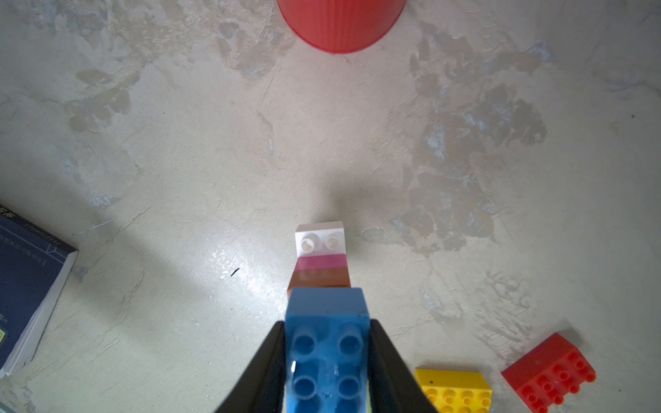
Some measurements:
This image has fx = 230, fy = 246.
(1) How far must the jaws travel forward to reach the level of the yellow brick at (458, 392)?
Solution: 0.056 m
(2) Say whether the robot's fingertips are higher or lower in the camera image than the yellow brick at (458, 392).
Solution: higher
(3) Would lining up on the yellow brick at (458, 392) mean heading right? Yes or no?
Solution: yes
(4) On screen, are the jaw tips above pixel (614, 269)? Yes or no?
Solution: no
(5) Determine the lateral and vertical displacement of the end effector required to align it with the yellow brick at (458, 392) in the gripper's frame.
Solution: 0.118 m right / 0.149 m down
